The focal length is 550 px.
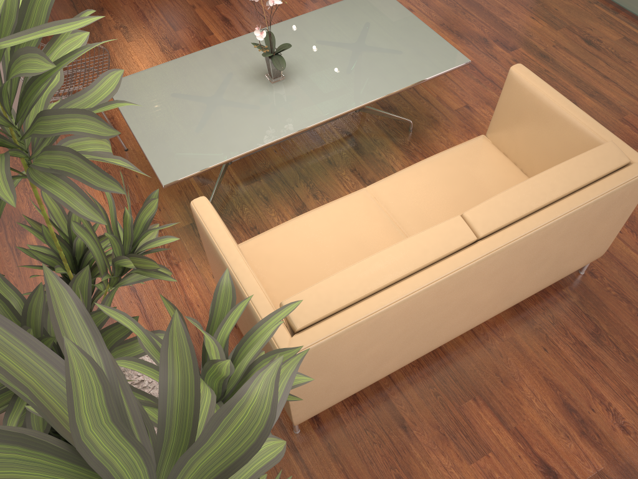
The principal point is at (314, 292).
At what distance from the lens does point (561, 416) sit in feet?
8.34

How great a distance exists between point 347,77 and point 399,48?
40cm

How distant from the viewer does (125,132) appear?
3.74 m

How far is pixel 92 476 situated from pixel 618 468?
2.44 meters

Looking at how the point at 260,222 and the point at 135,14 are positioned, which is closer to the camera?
the point at 260,222

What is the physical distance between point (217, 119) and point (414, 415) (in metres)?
1.82

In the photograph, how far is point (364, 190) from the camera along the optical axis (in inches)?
111

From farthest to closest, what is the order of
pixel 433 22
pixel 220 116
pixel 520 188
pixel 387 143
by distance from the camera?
1. pixel 433 22
2. pixel 387 143
3. pixel 220 116
4. pixel 520 188

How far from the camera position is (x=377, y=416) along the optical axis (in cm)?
258

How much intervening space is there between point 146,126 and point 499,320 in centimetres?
211

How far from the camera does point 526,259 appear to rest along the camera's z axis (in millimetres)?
2300

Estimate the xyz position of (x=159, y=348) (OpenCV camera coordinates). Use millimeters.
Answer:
(-357, 129, 1264)

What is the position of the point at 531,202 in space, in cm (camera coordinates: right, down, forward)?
(86, -36, 218)

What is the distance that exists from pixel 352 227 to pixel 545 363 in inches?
45.5

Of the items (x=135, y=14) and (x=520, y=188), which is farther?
(x=135, y=14)

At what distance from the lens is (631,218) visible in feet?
10.4

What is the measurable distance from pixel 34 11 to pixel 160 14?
12.2 feet

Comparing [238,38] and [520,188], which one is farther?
[238,38]

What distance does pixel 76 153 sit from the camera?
1.35 m

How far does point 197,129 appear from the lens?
289 cm

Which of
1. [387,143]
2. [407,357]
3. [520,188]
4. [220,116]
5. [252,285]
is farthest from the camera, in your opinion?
[387,143]

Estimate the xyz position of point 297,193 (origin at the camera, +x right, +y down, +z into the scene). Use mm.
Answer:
(-107, -608, 3372)

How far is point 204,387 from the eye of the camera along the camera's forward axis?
1046mm
